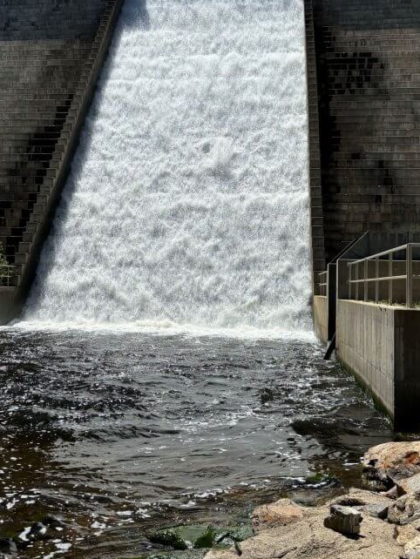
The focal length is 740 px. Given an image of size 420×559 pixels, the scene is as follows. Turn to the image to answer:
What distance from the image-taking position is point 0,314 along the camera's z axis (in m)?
17.5

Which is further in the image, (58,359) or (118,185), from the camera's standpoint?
(118,185)

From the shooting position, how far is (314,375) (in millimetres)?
10875

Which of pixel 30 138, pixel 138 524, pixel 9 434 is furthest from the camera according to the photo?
pixel 30 138

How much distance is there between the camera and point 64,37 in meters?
26.3

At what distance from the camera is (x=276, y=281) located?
18259mm

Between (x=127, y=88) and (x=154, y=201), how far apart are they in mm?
5516

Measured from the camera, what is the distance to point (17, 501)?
5.13 meters

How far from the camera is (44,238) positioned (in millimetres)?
19827

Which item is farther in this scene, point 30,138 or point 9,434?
point 30,138

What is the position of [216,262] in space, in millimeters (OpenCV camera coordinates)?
(162, -437, 18897)

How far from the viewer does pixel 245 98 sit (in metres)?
23.0

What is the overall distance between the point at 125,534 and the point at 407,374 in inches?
140

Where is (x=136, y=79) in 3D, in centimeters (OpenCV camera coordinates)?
(-244, -663, 2419)

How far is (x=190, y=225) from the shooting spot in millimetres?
19806

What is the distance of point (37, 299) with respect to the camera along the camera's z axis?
60.8 feet

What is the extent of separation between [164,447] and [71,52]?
21.5 m

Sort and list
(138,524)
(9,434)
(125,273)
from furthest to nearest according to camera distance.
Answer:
(125,273) → (9,434) → (138,524)

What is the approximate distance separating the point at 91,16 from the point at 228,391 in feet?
69.6

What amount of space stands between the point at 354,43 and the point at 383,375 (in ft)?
61.8

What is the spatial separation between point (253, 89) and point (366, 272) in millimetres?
14170

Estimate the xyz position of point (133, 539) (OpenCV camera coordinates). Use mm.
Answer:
(-465, 1571, 4580)

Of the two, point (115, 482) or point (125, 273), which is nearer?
point (115, 482)
